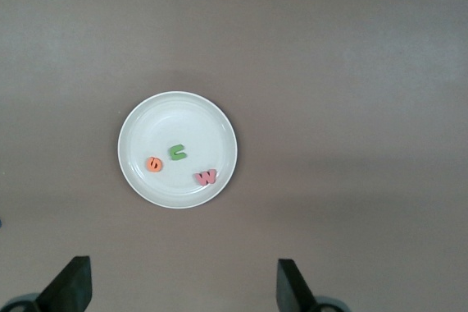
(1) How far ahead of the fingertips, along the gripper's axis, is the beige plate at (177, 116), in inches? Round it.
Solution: 15 inches.
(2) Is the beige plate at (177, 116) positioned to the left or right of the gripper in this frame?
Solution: Left.
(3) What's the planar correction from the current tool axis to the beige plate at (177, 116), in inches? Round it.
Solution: Left 1 inch; up 3 inches.
